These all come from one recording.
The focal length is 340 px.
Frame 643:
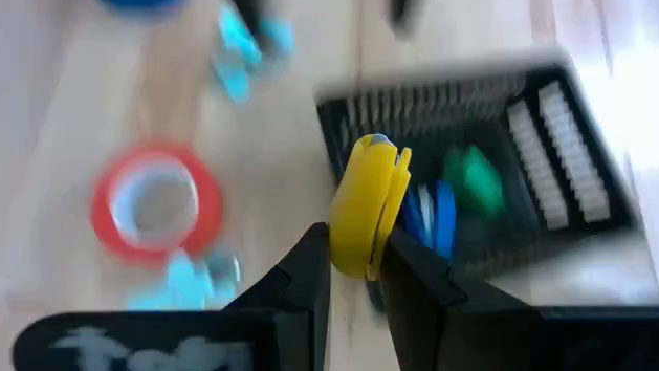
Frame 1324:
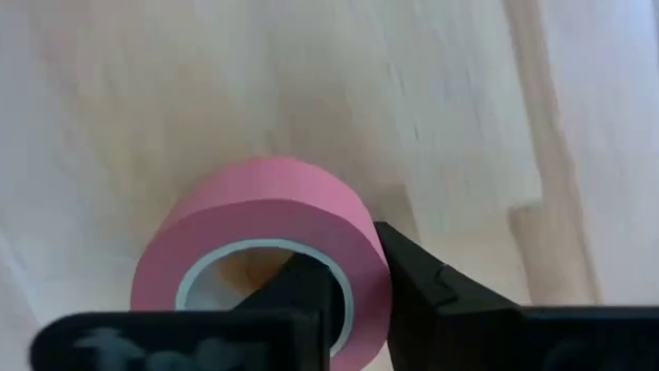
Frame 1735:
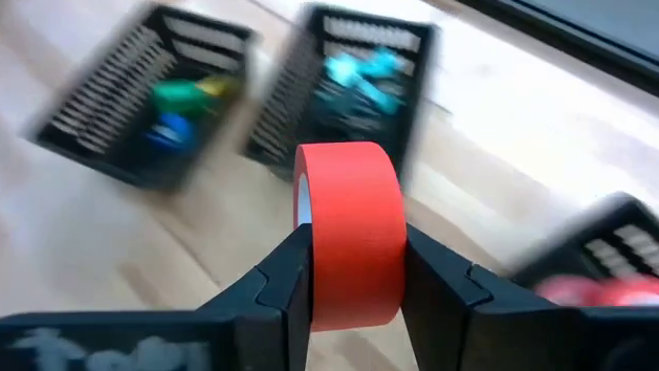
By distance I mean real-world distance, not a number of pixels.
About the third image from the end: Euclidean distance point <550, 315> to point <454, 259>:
18.4 centimeters
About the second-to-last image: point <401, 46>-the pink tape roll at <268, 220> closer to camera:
the pink tape roll at <268, 220>
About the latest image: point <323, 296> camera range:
8.6 centimeters
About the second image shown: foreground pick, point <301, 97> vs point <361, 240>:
point <361, 240>
